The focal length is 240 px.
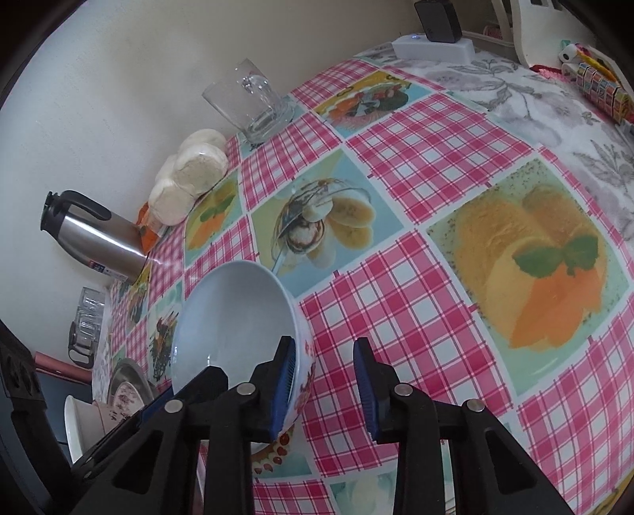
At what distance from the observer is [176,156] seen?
0.321 m

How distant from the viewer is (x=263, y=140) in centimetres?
29.8

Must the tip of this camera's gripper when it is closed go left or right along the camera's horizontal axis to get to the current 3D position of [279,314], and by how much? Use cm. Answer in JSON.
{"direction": "left", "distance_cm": 2.5}

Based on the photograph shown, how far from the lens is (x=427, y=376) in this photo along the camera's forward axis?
4.49 inches

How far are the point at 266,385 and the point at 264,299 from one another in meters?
0.070

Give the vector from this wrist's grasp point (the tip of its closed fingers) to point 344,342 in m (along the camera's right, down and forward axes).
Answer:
(0.013, 0.003, 0.017)

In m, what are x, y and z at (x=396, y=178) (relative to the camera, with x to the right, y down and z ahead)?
(0.056, -0.075, 0.166)

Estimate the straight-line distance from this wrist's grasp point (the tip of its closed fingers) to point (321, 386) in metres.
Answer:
0.034

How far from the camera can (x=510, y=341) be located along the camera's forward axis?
96mm

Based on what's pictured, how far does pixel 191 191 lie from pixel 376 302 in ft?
1.038

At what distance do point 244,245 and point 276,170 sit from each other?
9.1 cm

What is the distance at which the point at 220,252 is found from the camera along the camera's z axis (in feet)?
0.811

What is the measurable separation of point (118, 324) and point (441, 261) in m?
0.596

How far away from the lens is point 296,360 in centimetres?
9.6

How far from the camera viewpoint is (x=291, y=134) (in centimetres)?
26.7

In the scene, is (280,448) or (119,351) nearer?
(280,448)

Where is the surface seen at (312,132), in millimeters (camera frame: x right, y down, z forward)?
(-11, -167, 241)

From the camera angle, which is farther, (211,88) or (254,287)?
(211,88)

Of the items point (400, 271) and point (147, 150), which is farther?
point (147, 150)

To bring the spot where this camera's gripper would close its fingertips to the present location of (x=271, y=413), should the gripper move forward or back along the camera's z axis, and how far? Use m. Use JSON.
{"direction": "back", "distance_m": 0.063}

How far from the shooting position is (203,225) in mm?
290

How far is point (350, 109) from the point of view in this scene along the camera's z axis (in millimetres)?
225

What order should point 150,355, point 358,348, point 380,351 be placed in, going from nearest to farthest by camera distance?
point 358,348, point 380,351, point 150,355

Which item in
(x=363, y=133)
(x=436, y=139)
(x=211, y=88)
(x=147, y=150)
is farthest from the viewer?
(x=147, y=150)

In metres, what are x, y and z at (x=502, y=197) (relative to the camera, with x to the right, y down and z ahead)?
(0.117, -0.053, 0.119)

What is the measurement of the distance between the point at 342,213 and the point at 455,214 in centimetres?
8.4

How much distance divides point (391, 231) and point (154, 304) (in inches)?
13.49
